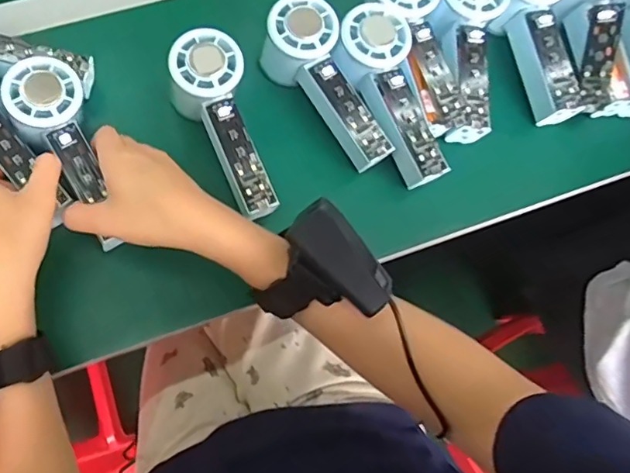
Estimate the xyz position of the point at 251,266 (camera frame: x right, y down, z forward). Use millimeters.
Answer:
(-43, 19, 329)

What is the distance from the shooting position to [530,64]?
493 millimetres

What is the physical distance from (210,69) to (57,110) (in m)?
0.120

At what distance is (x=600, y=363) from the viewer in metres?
0.652

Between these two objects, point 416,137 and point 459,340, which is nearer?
point 459,340

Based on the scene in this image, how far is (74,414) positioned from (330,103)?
2.217 feet

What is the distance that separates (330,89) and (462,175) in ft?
0.654

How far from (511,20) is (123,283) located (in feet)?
1.369

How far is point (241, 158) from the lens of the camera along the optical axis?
15.43 inches

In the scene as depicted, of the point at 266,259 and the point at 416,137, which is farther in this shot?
the point at 416,137

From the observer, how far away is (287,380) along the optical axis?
529mm

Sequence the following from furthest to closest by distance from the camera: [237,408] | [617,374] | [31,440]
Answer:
1. [617,374]
2. [237,408]
3. [31,440]

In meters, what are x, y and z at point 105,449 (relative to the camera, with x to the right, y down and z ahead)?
(-0.350, 0.352, 0.811)

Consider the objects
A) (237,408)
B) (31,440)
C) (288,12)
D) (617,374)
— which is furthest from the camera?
(617,374)

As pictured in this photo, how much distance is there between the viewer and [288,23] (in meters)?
0.407

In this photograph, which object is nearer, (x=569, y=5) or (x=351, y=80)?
(x=351, y=80)

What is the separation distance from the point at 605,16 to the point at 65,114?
45.7 cm

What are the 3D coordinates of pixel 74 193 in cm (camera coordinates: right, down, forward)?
(-18.1, -3.2, 35.4)

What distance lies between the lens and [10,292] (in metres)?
0.287

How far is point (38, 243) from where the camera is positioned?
0.307m

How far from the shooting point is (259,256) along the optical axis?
12.85 inches

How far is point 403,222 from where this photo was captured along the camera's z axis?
0.606 m

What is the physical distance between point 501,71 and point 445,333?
0.277 metres
